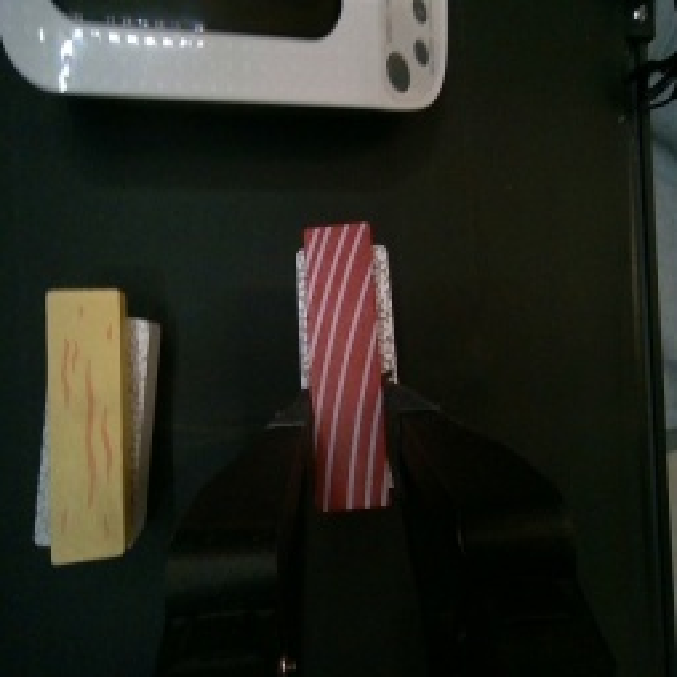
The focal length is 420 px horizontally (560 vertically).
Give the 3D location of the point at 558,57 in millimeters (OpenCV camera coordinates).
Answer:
(131, -126, 247)

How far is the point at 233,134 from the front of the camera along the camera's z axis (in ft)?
0.700

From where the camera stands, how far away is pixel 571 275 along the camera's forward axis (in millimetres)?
249

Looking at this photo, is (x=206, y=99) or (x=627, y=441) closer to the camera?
(x=206, y=99)

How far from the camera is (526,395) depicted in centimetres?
24.3

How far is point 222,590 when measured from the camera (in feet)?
0.227

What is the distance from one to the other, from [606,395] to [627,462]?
3.5 cm

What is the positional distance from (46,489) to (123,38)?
0.466 feet

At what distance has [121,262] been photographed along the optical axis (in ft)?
0.664

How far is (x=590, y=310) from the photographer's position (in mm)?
251

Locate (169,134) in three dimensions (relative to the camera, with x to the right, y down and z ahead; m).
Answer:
(-0.084, -0.076, 0.207)

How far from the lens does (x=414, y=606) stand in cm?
22.8

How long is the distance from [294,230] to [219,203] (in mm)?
39

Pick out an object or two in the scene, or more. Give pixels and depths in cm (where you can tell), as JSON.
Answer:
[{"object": "egg sushi", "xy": [91, 425], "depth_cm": 15.8}, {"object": "salmon sushi", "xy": [345, 358]}, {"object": "white slab", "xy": [235, 51], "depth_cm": 18.4}, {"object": "bench", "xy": [531, 318], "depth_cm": 24.4}]

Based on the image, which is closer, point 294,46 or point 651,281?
point 294,46

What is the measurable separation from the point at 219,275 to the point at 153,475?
0.263 feet

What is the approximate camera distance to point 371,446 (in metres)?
0.129
